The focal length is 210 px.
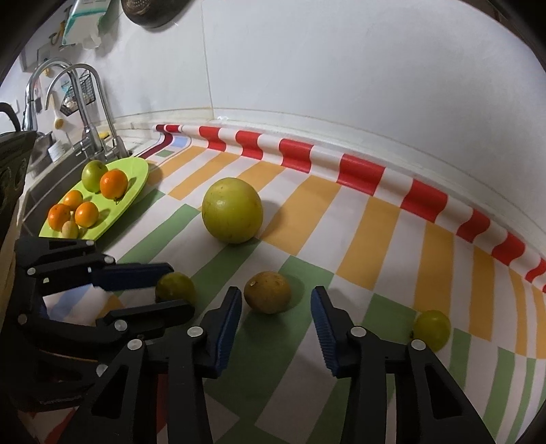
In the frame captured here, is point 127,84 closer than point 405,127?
No

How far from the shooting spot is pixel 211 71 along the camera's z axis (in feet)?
0.714

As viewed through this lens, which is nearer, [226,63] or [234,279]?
[234,279]

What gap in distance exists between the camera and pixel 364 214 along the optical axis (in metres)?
0.188

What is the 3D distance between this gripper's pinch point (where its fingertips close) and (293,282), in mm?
20

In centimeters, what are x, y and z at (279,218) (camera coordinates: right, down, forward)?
(0.3, -1.5, 18.8)

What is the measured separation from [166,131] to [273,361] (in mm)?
384

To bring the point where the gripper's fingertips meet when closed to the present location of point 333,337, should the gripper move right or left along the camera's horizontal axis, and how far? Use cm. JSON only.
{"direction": "right", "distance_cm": 2.3}

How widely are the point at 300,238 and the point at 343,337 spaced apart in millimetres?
104

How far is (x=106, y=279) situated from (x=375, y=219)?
0.732 ft

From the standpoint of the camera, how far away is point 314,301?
0.368 ft

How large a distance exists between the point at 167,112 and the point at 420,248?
45.4cm

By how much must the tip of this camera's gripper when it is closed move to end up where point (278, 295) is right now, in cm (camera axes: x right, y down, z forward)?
(0.0, -0.2, -1.2)

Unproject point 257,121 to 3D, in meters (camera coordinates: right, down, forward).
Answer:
(-0.025, -0.148, 0.246)

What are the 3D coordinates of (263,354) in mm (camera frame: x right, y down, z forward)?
(-7, 72, 112)

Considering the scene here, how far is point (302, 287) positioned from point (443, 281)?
0.125 meters

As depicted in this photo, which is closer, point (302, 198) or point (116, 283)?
point (116, 283)

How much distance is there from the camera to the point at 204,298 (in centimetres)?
13.7

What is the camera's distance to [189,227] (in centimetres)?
18.4

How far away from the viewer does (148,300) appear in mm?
134

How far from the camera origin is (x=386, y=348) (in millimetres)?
69

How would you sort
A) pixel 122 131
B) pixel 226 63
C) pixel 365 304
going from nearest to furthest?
1. pixel 365 304
2. pixel 226 63
3. pixel 122 131

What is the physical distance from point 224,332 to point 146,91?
48.1 cm

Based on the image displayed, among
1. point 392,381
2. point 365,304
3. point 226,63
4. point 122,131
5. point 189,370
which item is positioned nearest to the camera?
point 189,370

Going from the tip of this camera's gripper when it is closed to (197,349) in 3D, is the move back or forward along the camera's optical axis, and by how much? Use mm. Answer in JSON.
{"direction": "back", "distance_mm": 60}

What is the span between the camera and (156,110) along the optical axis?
32.8 cm

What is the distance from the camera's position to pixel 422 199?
6.69 inches
